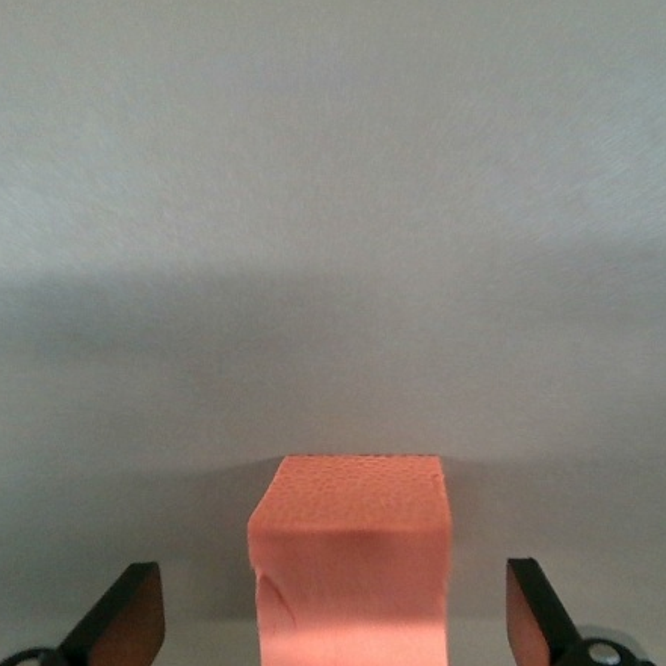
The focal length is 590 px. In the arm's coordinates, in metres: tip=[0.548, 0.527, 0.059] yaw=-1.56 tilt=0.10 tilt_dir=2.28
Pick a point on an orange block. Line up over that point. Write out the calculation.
Orange block: pixel (352, 597)
Where the gripper would land: (335, 567)
Offset right in the image ≈ 0.005 m
Offset up in the image ≈ -0.009 m
Image right, in the arm's axes = (cos(yaw), sin(yaw)) = (cos(-1.56), sin(-1.56)) = (0.011, -1.000)
Image up, in the arm's axes = (-sin(yaw), cos(yaw)) = (1.000, 0.011)
Move = offset right × image right + offset up × image up = 0.005 × (0.011, -1.000) + (-0.009) × (1.000, 0.011) = (-0.009, -0.005) m
New position = tip + move = (0.548, 0.527) + (-0.009, -0.005) = (0.539, 0.522) m
Length of the move = √((-0.009)² + (-0.005)²) = 0.010 m
Already lined up (within 0.02 m)? 0.010 < 0.02, so yes
